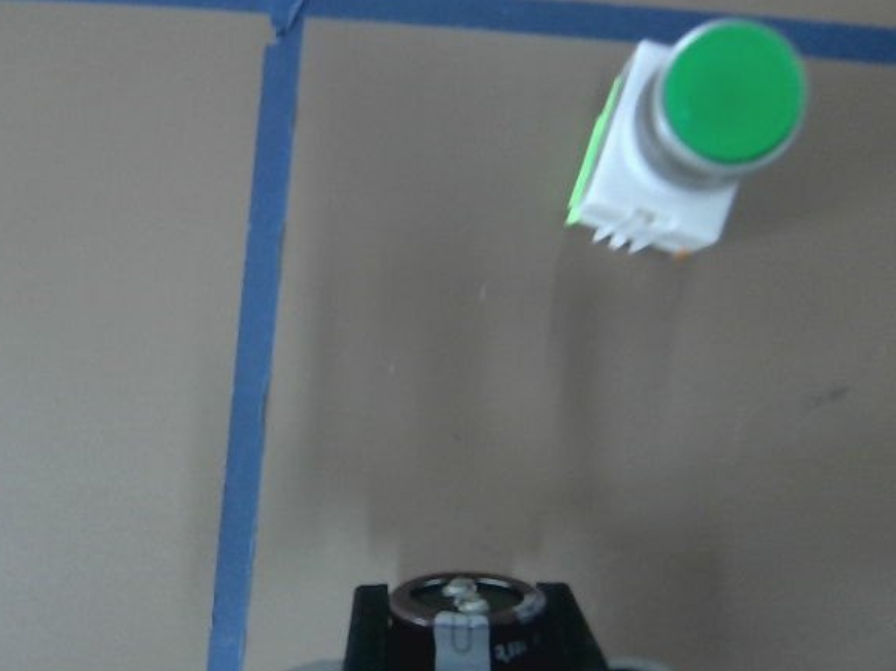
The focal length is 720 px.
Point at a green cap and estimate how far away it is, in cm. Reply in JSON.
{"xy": [735, 89], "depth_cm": 12.7}
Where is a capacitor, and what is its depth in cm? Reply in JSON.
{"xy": [464, 648], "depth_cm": 12.7}
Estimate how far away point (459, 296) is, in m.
0.191
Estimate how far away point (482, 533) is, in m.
0.192
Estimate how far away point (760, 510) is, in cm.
18.8
